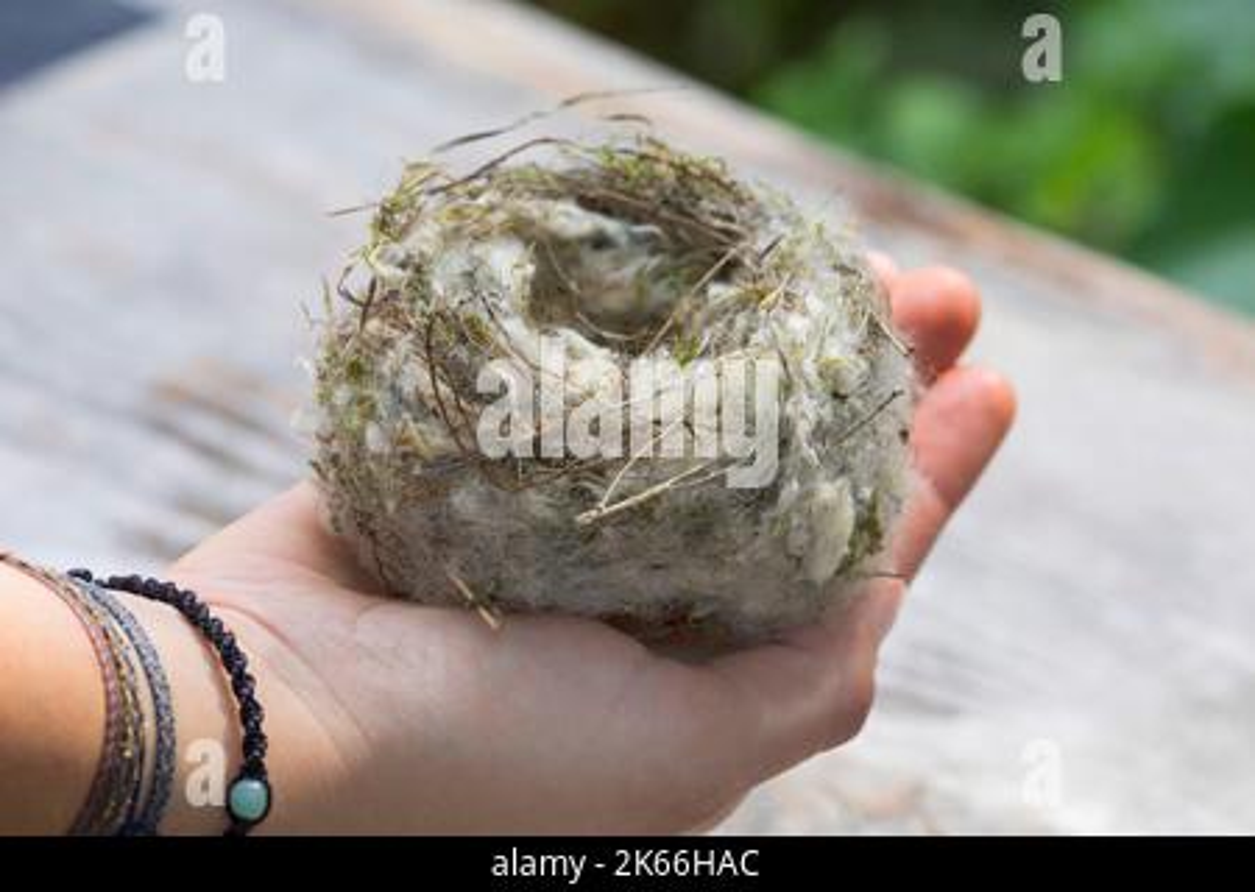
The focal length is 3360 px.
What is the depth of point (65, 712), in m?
0.498
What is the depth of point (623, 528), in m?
0.532
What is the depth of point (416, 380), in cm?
54.0
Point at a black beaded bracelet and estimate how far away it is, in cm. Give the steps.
Location: (244, 689)
Endpoints: (160, 581), (269, 812)
Size in pixels = √((269 - 160)² + (812 - 581)²) = 255 px
Physical size ≈ 3.9 cm
Distance from the camera = focal length × physical size / size in pixels = 3360 × 3.9 / 255 = 51.4 cm
